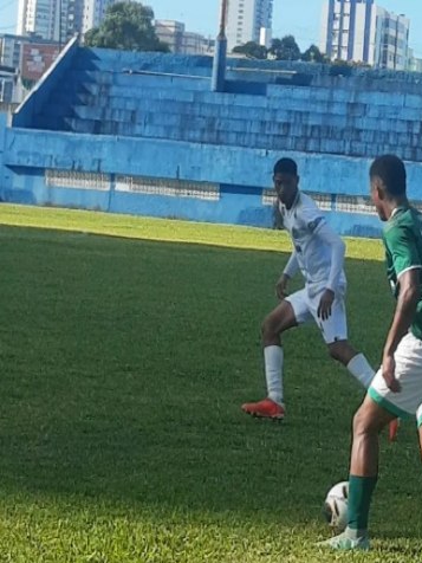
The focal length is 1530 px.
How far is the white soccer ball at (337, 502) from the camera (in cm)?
720.7
